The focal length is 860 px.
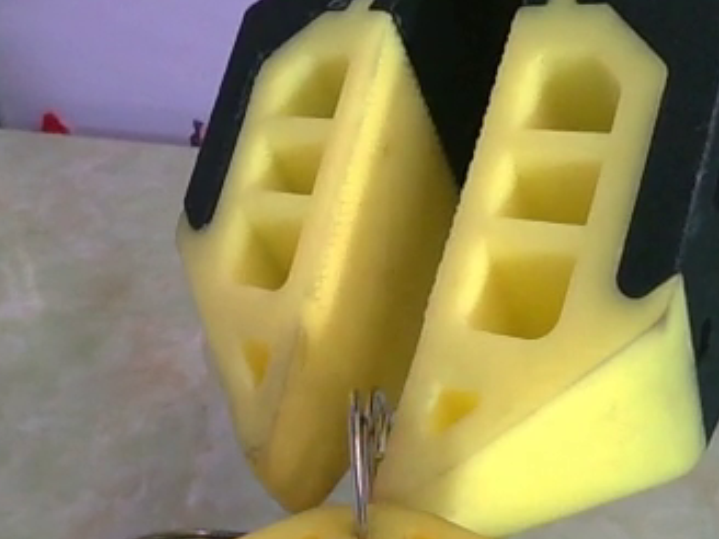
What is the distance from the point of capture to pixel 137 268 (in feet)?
1.84

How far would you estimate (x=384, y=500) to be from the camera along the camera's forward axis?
9.2 centimetres

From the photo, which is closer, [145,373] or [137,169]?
[145,373]

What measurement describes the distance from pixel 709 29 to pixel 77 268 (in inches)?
20.63

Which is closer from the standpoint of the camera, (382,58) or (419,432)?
(419,432)

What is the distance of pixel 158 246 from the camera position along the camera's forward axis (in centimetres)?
59.1

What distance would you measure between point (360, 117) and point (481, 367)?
0.04m

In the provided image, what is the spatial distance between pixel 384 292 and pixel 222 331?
0.02 metres

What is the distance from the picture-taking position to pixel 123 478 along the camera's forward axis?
389 mm

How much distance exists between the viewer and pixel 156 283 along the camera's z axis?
1.785ft

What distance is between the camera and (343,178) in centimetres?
10.8

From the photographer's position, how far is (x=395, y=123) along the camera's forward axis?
114mm

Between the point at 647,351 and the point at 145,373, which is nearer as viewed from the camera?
the point at 647,351

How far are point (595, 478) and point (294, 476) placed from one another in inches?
1.35

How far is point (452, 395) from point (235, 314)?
3.1 centimetres

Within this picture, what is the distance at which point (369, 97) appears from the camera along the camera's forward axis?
0.363 ft

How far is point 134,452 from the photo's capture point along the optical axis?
1.325ft

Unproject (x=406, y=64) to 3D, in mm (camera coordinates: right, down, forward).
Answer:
(6, -28, 116)

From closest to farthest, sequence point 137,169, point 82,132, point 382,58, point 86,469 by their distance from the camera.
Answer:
point 382,58
point 86,469
point 137,169
point 82,132

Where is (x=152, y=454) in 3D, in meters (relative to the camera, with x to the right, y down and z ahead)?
(-0.096, 0.085, 0.402)

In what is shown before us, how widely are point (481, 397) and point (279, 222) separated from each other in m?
0.04

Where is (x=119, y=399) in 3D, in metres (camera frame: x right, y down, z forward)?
(-0.122, 0.066, 0.439)

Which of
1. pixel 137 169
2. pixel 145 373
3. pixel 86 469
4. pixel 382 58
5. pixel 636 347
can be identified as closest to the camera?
pixel 636 347
